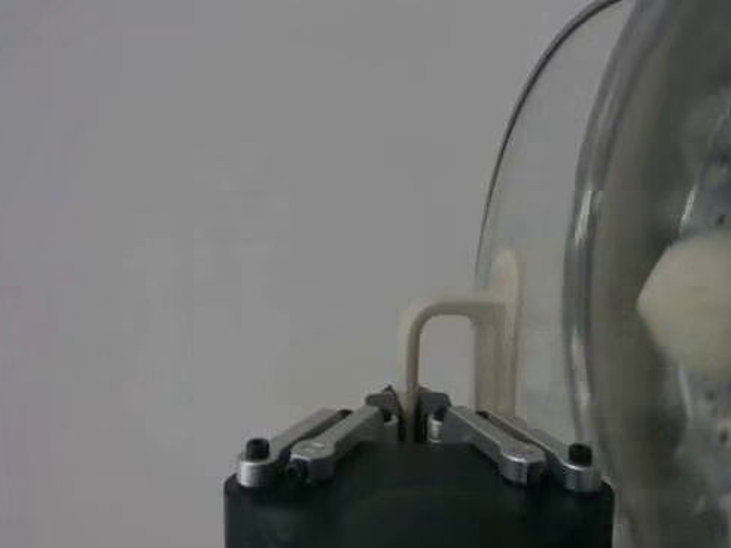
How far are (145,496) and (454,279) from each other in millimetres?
378

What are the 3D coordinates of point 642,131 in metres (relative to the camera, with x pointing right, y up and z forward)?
(0.151, 0.077, 0.259)

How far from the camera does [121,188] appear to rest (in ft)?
1.552

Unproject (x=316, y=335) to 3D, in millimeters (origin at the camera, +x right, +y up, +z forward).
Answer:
(-47, -59, 473)

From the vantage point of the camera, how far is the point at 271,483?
0.478 ft

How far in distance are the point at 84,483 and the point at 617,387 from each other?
19.91 inches

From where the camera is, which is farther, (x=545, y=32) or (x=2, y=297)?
(x=2, y=297)

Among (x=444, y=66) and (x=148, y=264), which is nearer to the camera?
(x=444, y=66)

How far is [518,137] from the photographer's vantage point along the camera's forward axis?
0.446 metres

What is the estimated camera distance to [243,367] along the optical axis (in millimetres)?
481

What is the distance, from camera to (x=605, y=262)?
292mm

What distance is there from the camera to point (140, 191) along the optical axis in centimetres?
47.2

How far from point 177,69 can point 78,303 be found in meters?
0.244

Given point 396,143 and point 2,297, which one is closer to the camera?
point 396,143

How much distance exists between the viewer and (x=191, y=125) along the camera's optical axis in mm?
463

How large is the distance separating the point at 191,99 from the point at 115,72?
0.074 m

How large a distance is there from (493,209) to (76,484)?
0.497 m

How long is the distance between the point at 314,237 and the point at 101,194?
20.8cm

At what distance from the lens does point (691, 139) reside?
255 mm

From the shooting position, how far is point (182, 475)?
19.45 inches

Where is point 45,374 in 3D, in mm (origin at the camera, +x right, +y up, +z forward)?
(-317, -99, 495)
